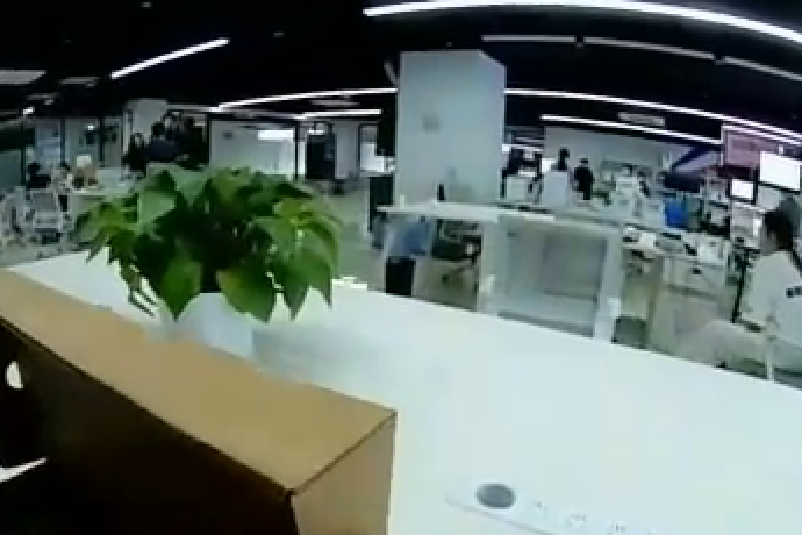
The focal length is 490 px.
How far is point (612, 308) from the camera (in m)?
1.68
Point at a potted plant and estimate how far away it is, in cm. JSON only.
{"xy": [210, 245], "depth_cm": 61.1}
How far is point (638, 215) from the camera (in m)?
4.75
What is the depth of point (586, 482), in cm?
45.7
